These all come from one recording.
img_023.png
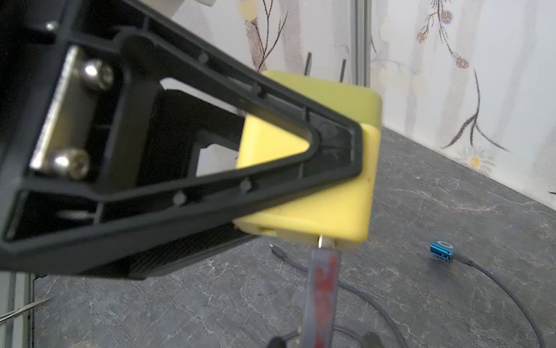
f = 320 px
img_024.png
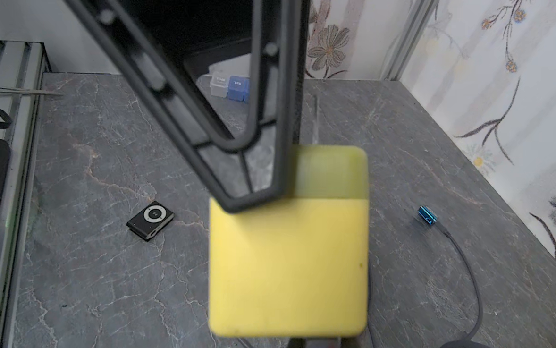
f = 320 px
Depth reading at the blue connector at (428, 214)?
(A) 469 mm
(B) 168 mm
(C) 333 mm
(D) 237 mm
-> (A) 469 mm
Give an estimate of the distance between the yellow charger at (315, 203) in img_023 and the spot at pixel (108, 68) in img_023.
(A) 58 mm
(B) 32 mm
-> (A) 58 mm
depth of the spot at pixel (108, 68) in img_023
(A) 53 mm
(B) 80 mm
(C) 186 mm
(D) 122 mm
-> (B) 80 mm
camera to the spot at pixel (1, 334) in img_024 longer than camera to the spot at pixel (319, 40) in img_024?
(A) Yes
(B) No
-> (B) No
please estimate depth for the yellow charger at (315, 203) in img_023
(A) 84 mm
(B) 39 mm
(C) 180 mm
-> (A) 84 mm
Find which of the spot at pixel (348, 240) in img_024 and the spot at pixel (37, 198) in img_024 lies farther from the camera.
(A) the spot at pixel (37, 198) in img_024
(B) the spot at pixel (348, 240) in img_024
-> (A) the spot at pixel (37, 198) in img_024
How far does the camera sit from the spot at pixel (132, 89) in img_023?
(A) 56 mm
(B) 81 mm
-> (B) 81 mm
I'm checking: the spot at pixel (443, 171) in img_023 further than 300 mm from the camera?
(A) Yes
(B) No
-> (A) Yes
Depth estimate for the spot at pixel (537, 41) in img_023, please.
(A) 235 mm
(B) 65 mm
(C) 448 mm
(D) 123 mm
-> (C) 448 mm
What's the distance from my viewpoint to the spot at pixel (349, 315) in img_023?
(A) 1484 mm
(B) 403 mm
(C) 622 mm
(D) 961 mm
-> (B) 403 mm
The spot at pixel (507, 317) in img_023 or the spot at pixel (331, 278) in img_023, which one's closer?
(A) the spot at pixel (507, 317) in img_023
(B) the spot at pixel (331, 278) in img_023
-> (B) the spot at pixel (331, 278) in img_023
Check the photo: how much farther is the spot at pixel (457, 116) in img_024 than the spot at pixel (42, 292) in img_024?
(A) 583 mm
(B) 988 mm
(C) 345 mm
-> (C) 345 mm
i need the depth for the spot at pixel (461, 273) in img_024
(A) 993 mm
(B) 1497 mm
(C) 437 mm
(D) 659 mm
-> (C) 437 mm
